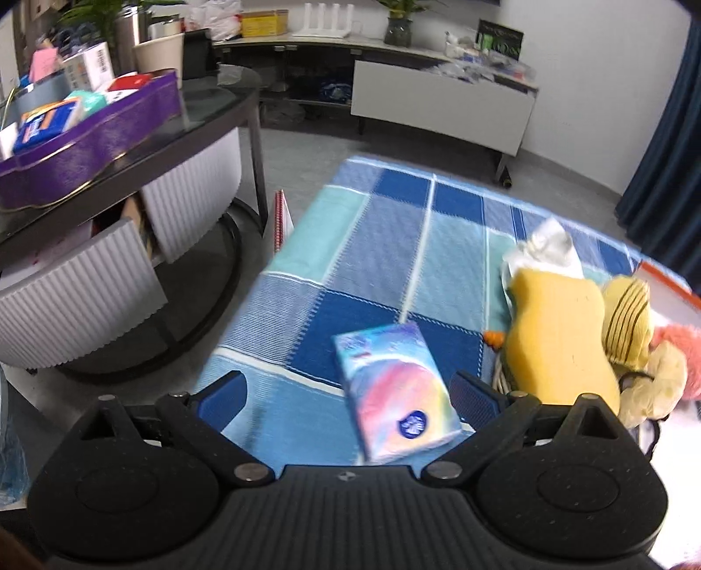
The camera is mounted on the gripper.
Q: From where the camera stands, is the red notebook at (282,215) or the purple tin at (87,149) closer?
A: purple tin
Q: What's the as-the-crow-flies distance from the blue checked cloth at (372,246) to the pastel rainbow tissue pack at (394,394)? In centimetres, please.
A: 14.6
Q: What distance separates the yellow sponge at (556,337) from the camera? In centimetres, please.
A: 16.4
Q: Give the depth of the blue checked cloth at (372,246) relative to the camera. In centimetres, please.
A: 27.5
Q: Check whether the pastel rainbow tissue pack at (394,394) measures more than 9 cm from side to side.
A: Nope.
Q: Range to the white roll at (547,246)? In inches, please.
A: 9.2
